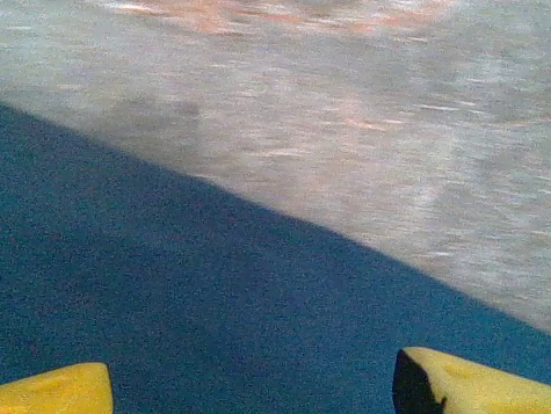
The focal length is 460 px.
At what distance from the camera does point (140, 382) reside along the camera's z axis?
119 millimetres

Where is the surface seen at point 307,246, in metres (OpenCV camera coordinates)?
(0.009, 0.011, 0.129)

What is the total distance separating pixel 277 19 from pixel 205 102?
0.096ft

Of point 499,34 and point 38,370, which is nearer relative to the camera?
point 38,370

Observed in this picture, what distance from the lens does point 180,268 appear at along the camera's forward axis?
0.391 ft

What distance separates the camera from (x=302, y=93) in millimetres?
125

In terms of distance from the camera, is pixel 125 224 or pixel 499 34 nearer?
pixel 125 224

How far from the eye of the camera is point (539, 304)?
0.158 meters

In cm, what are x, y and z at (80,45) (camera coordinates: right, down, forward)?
(-4.7, -3.9, 10.7)

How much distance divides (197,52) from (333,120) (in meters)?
0.041

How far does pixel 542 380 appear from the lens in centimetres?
15.6

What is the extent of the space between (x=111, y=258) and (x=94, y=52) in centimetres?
5.1

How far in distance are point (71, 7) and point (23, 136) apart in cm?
3.3

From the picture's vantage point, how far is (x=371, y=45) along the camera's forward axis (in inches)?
5.07

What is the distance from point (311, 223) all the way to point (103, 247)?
57 mm

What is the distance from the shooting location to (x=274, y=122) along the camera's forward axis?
0.124 m

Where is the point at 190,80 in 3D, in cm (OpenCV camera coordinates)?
(-2.2, -3.3, 11.6)

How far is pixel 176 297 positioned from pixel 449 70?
0.334ft

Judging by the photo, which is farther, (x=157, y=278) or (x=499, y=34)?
(x=499, y=34)

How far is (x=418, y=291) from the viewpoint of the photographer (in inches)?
5.54

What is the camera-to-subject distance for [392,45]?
131 millimetres
